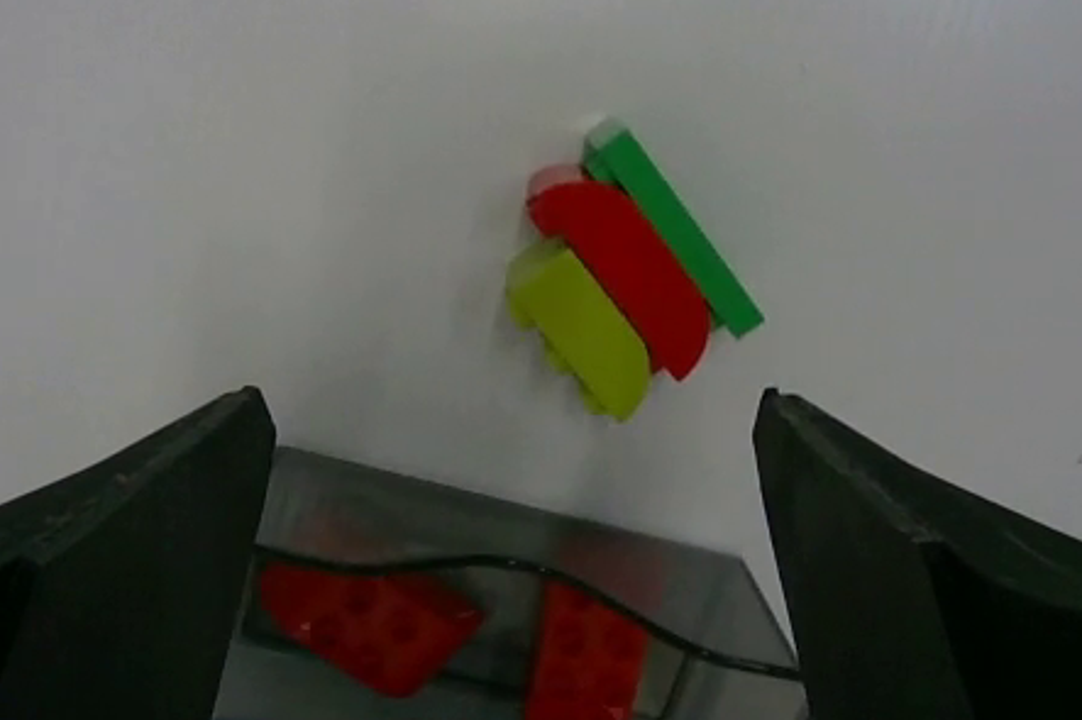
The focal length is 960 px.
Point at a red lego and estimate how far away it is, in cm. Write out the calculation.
Location: (589, 650)
Opposite edges: (535, 662), (639, 679)
Apparent span = sqrt((639 - 535)**2 + (679 - 662)**2) = 105 px
True span ~ 3.2 cm
Distance = focal length * true span / apparent span = 960 * 3.2 / 105 = 29.3 cm
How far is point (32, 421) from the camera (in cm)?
27.7
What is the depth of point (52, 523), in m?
0.094
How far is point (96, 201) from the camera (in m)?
0.262
